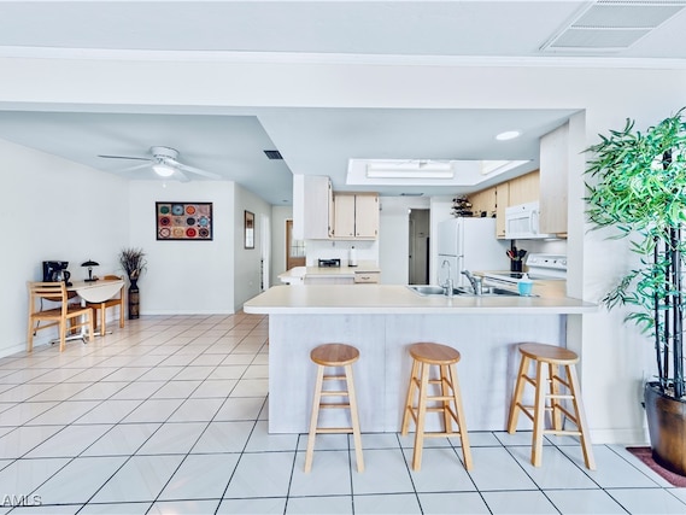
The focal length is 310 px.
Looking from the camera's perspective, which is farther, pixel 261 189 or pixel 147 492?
pixel 261 189

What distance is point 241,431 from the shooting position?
2.00 meters

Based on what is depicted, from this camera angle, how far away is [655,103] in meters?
1.87

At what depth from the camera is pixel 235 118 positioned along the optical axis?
8.68 feet

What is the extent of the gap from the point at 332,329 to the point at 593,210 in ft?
5.60

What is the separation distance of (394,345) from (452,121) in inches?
58.7

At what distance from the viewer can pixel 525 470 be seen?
165 centimetres

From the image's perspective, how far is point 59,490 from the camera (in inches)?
59.6

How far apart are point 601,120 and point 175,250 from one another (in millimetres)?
5559

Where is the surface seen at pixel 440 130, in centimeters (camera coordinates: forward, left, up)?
(217, -68, 88)

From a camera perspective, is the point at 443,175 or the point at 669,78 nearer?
the point at 669,78

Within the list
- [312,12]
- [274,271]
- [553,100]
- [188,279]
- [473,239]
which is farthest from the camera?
[274,271]

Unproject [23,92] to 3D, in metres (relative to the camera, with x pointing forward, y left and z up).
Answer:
(1.77, 1.80, 0.93)

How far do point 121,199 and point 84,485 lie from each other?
4578 millimetres

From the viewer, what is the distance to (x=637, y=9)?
1.41m

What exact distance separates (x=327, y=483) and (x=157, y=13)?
7.86ft

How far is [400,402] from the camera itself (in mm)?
2015

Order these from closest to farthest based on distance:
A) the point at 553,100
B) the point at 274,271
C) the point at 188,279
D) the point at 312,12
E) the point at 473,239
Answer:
the point at 312,12 → the point at 553,100 → the point at 473,239 → the point at 188,279 → the point at 274,271

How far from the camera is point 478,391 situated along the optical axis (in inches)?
79.8

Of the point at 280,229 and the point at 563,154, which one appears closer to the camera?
the point at 563,154

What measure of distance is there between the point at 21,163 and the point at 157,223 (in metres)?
1.88

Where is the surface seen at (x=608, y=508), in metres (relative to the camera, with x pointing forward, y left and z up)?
(1.41, -1.20, -1.14)

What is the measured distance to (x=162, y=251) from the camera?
5.22 metres
